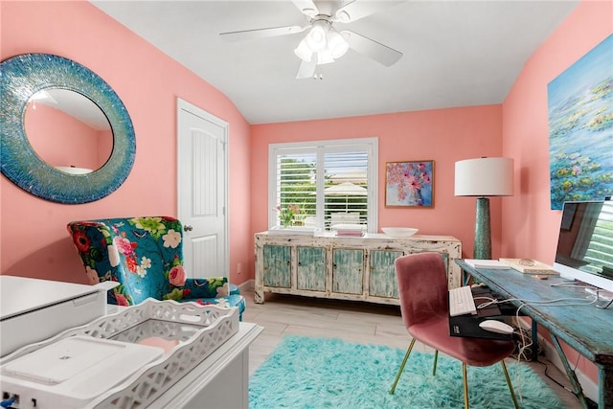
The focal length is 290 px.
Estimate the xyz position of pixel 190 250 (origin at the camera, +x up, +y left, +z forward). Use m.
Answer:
(-0.44, 1.11, 2.81)

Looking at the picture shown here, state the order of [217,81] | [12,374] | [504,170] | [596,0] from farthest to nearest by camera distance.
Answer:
[217,81] → [504,170] → [596,0] → [12,374]

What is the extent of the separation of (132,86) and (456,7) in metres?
2.38

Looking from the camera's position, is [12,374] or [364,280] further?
[364,280]

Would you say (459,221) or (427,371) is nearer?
(427,371)

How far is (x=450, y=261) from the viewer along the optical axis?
2861 mm

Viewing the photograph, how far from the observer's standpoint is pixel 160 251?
203 cm

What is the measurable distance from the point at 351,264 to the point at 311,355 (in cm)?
112

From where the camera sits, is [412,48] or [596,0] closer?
[596,0]

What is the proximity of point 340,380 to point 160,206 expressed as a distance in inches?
75.7

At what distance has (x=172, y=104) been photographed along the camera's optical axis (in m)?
2.60

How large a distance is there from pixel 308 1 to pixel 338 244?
2220 mm

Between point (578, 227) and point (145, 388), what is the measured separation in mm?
1921

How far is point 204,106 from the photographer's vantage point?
9.82 ft

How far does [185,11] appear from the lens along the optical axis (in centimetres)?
207

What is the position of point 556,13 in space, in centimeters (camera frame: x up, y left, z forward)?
(128, -168, 198)

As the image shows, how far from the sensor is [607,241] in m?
1.26

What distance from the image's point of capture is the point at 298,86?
3113mm

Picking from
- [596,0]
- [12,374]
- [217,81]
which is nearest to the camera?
[12,374]

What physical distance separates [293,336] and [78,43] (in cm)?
259

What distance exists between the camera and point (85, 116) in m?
1.86

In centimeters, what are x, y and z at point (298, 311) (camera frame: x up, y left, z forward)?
(-114, 9, 312)

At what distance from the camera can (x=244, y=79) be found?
3.02 metres
